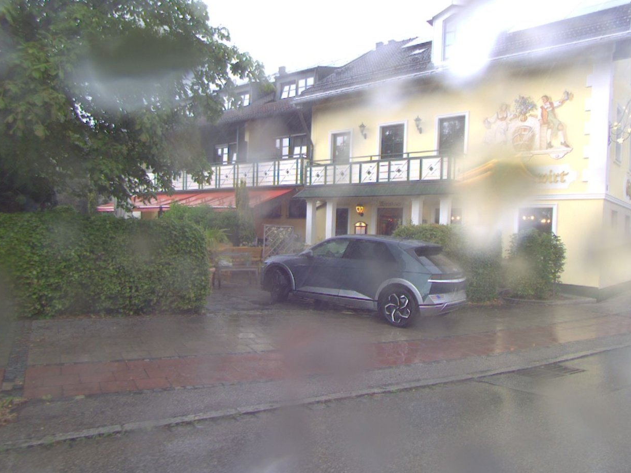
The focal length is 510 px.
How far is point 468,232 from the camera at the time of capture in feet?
42.5

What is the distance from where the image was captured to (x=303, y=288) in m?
10.8

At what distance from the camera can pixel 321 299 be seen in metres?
10.8

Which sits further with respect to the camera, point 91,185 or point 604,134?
point 604,134

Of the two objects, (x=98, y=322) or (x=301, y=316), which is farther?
(x=301, y=316)

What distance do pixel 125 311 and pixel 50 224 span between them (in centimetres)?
182

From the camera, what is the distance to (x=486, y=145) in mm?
16352

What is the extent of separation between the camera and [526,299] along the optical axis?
1334cm

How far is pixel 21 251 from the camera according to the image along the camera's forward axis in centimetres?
757

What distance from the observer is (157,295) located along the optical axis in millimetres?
8812

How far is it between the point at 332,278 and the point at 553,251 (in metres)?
7.25

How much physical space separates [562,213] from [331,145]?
29.3ft

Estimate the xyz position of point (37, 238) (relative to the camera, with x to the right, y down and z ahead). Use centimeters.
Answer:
(-426, 3, 766)

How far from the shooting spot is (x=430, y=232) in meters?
12.1

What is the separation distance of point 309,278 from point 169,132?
157 inches

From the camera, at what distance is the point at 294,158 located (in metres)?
20.6

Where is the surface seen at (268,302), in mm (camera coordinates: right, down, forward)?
(-980, 1324, 10470)

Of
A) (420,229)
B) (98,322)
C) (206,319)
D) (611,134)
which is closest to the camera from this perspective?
(98,322)

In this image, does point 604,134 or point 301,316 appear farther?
point 604,134

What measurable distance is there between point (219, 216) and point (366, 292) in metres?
10.6

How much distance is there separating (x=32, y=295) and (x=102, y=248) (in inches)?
48.9

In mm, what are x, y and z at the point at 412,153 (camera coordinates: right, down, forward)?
(3125, -2564, 16453)

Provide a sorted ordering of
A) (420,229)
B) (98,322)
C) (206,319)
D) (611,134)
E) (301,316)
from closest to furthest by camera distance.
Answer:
(98,322) < (206,319) < (301,316) < (420,229) < (611,134)
